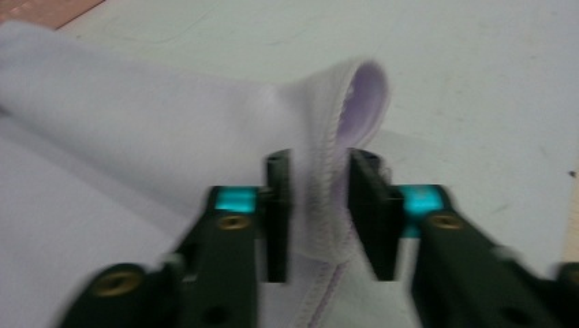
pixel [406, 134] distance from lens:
17 centimeters.
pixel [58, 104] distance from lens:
21 centimeters.
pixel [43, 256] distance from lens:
17 centimeters.
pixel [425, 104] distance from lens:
18 centimeters.
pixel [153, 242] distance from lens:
16 centimeters.
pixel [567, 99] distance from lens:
16 centimeters.
